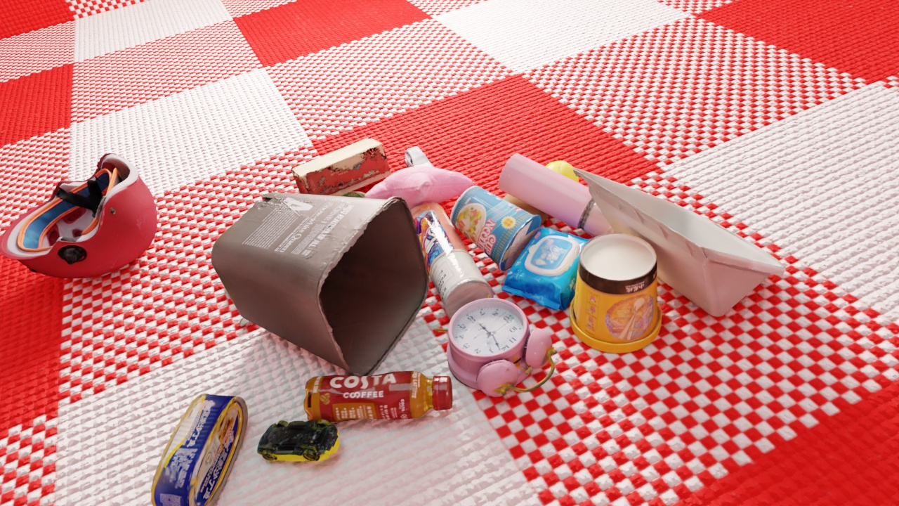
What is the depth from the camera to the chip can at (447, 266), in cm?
95.7
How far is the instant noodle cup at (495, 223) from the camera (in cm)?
95.8
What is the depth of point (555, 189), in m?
0.973
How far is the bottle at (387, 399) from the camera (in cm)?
78.1
